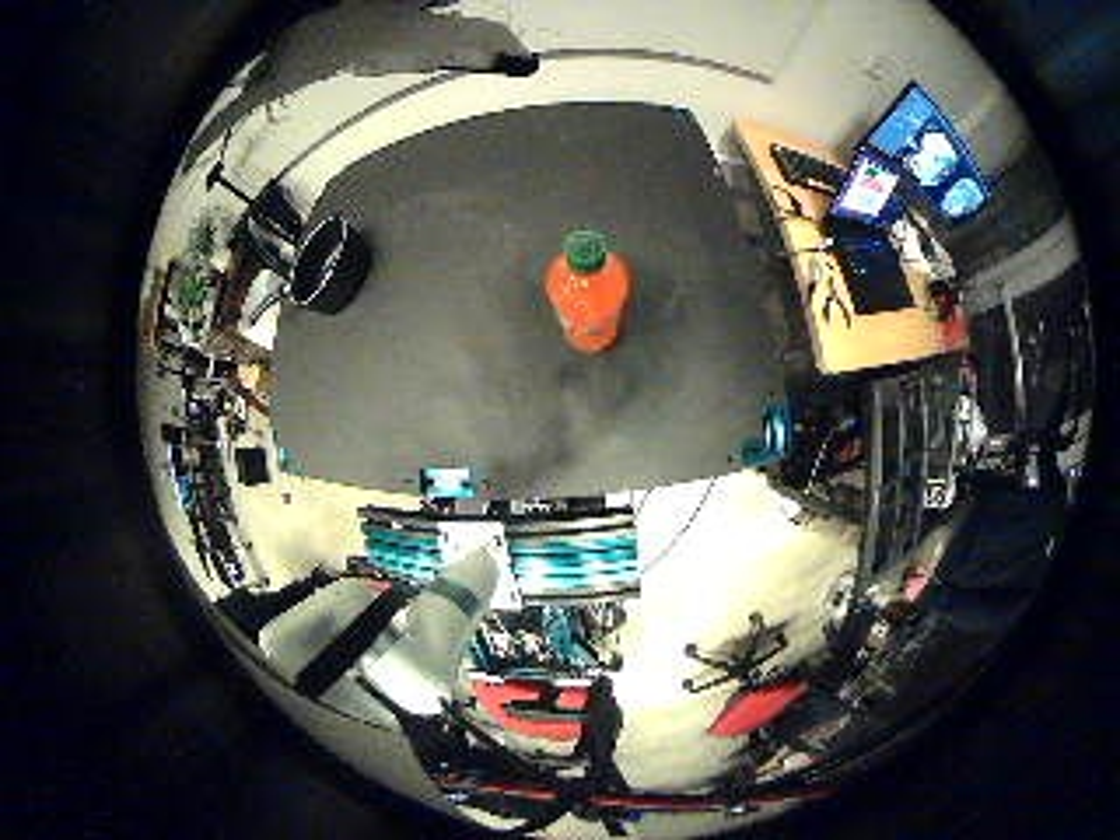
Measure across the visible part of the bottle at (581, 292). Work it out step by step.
Real span ≈ 7.0 cm
Edges: (547, 292), (628, 292)
Span in the image = 628 - 547 = 81 px
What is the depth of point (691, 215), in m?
0.446
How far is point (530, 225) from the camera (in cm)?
42.5
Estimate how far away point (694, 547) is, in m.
1.084
